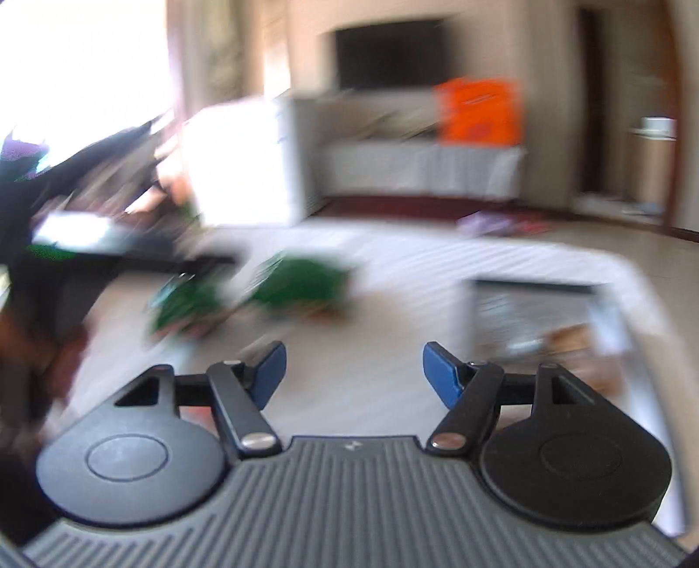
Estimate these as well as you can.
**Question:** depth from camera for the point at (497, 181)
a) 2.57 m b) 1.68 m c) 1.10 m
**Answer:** b)

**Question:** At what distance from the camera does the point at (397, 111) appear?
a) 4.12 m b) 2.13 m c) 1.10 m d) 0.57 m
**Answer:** b)

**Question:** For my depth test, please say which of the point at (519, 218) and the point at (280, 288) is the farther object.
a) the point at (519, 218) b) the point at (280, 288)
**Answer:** a)

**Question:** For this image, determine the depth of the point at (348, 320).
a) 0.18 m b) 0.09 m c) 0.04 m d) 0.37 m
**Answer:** d)

